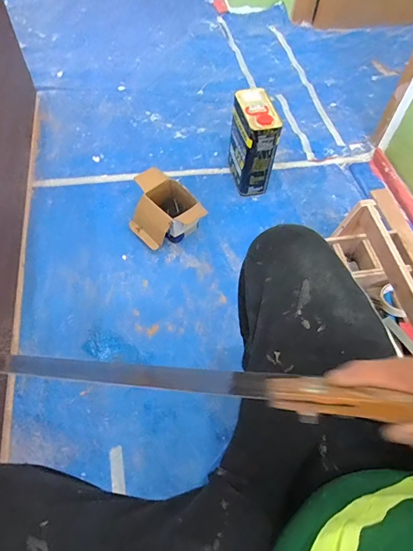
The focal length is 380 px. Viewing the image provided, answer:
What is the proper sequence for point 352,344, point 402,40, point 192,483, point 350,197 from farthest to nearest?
1. point 402,40
2. point 350,197
3. point 192,483
4. point 352,344

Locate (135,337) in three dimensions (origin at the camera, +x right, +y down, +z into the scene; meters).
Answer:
(-0.167, 0.145, 0.905)

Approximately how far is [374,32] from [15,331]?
182.3 centimetres

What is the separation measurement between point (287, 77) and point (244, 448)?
1.40 meters

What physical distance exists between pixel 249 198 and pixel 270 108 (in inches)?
10.08

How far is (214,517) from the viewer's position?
381 mm

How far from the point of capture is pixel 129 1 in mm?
1689

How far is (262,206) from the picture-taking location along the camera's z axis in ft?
3.68

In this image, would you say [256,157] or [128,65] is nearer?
[256,157]

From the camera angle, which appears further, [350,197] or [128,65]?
[128,65]

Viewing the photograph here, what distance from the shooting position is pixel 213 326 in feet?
3.06

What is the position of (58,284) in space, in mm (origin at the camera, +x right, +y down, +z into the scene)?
(-368, 23, 956)

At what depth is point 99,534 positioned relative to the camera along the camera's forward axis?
35.9cm

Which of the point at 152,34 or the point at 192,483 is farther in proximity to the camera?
the point at 152,34

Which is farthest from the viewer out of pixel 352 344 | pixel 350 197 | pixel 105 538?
pixel 350 197

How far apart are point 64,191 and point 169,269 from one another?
40.3 centimetres

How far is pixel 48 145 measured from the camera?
1.20 metres

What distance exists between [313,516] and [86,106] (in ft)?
4.39

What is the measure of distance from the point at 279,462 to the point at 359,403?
0.20 m

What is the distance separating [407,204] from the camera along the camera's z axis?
110.4cm

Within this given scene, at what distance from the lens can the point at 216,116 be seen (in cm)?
131.7

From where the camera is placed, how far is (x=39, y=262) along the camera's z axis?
98.2cm

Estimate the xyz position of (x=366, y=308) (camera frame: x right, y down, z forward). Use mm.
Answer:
(202, 42, 485)
